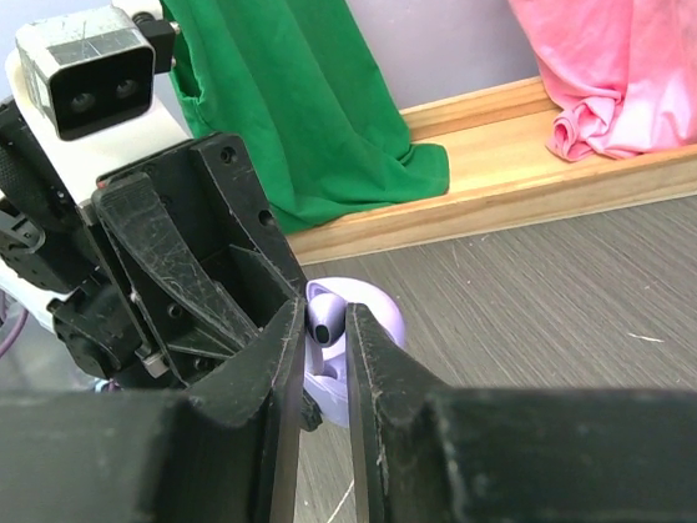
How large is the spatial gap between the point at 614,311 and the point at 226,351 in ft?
1.19

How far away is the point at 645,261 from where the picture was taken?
459 millimetres

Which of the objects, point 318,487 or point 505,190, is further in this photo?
point 505,190

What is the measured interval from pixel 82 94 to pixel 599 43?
0.60 metres

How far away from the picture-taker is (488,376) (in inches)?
16.57

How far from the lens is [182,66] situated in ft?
1.38

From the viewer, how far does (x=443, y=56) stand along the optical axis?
739mm

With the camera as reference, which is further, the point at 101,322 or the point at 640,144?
the point at 640,144

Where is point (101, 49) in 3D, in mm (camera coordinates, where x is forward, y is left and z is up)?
(169, 88, 75)

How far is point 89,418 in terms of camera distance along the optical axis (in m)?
0.03

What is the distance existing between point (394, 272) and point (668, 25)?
375 millimetres

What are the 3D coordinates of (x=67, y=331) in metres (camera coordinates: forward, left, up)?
(0.406, 0.238, -0.059)

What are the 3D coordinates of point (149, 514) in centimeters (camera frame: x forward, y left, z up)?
(3.4, 1.4, -1.8)

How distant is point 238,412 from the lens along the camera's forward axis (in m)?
0.07

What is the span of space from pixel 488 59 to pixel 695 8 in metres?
0.35

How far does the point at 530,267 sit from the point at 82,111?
0.42 meters

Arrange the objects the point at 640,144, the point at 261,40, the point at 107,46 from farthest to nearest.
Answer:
the point at 640,144 > the point at 261,40 > the point at 107,46

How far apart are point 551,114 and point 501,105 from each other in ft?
0.22

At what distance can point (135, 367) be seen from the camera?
0.44 m

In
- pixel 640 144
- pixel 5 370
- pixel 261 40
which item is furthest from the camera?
pixel 5 370

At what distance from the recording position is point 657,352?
39.4 cm

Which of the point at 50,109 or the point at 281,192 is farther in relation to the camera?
the point at 281,192

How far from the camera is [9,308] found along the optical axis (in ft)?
2.33
